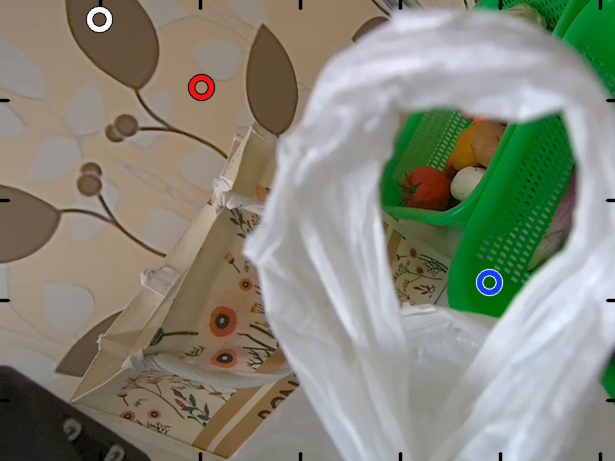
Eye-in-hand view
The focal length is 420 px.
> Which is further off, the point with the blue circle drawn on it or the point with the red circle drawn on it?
The point with the red circle drawn on it
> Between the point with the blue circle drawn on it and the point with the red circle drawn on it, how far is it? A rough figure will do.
Approx. 20 in
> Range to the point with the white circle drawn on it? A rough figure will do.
Approx. 27 in
